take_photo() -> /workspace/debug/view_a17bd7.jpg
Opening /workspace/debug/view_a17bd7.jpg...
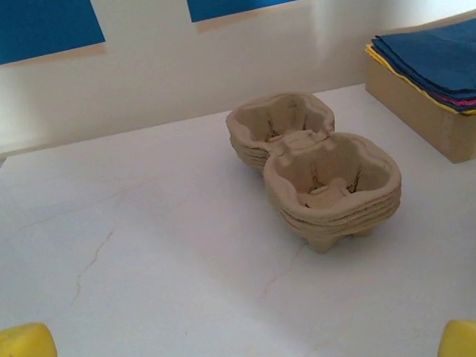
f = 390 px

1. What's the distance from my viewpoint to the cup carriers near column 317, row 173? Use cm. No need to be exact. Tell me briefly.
37 centimeters or so.
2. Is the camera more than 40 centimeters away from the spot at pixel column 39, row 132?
Yep.
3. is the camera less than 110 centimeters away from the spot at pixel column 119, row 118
Yep.
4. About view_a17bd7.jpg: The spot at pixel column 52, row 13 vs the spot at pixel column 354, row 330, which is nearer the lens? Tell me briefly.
Pretty sure it's the spot at pixel column 354, row 330.
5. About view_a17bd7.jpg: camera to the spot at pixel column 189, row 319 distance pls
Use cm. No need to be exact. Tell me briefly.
I'd estimate 32 centimeters.
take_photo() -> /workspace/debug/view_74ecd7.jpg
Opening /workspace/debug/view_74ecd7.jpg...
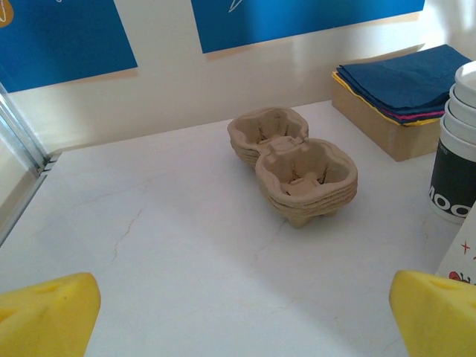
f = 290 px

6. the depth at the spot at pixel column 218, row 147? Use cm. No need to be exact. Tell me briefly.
Looks like 52 centimeters.
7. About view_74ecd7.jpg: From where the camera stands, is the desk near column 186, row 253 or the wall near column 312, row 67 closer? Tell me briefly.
Pretty sure it's the desk.
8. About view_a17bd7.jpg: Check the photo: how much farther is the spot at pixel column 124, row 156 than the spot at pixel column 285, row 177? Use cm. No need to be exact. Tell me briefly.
19 centimeters, approximately.
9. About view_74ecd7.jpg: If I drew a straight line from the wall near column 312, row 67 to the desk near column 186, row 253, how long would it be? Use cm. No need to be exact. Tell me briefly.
About 44 centimeters apart.
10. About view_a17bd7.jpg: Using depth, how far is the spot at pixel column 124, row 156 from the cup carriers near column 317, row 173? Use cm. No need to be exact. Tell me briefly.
Estimated: 29 centimeters.
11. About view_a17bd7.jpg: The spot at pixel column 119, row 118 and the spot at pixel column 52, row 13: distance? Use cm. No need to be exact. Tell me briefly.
Approximately 17 centimeters.
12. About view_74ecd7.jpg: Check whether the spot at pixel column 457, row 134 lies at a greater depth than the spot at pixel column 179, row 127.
Nope.
